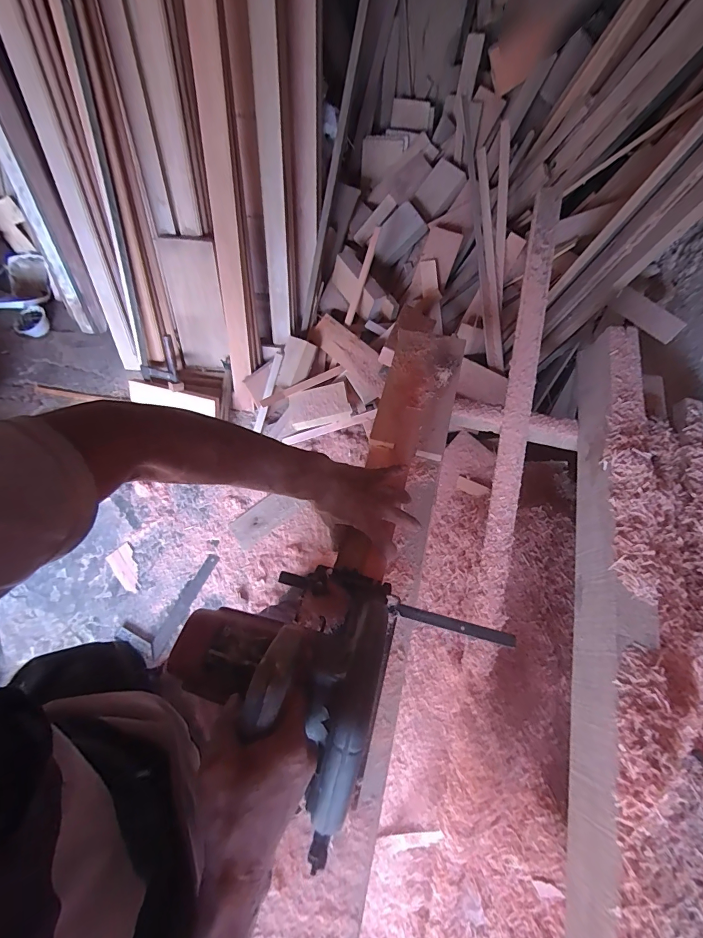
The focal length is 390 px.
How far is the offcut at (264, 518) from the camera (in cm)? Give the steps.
Opposite edges: (238, 544), (295, 500)
Physical size ≈ 25.3 cm
Size in pixels = √((295 - 238)² + (544 - 500)²) = 72 px
Distance from the camera = focal length · physical size / size in pixels = 390 · 25.3 / 72 = 137.0 cm
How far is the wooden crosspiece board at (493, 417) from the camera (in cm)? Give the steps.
Opposite edges: (451, 414), (578, 435)
Physical size ≈ 29.3 cm
Size in pixels = √((578 - 451)² + (435 - 414)²) = 129 px
Distance from the camera = focal length · physical size / size in pixels = 390 · 29.3 / 129 = 88.6 cm
